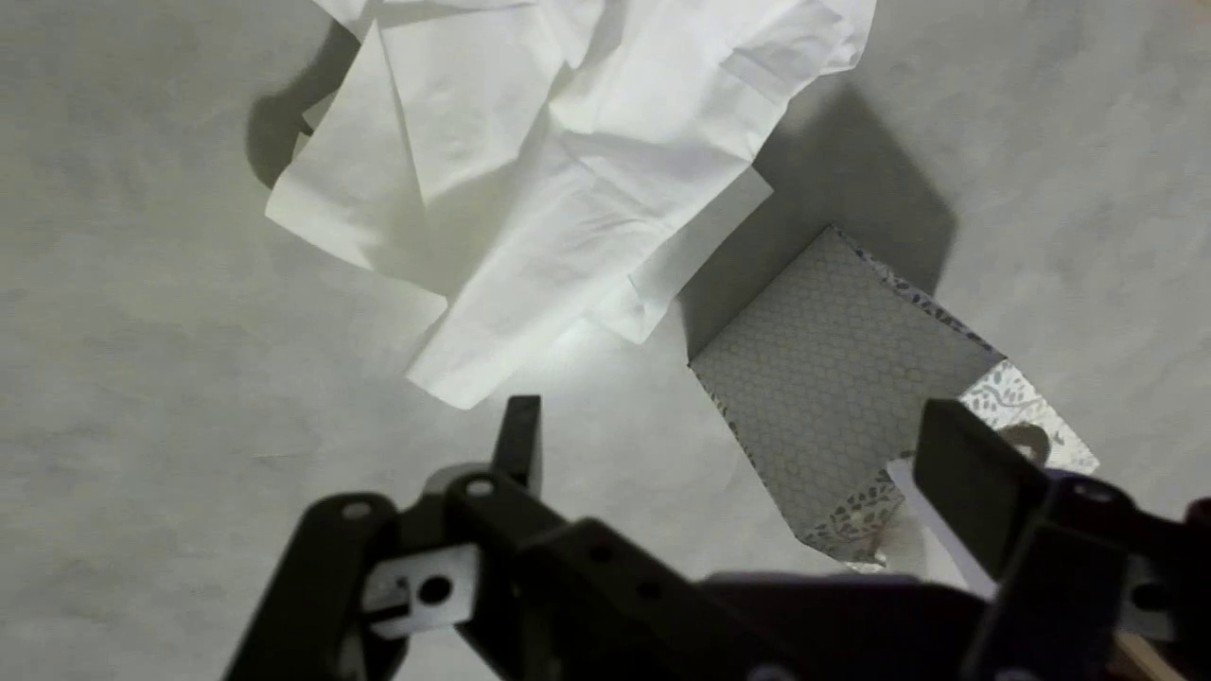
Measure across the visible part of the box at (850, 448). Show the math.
Real span ≈ 11.1 cm
Opposite edges: (781, 513), (975, 334)
Apparent span = √((975 - 781)² + (513 - 334)²) = 264 px
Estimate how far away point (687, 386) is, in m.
0.411
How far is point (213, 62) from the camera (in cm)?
26.3
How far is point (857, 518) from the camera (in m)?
0.296
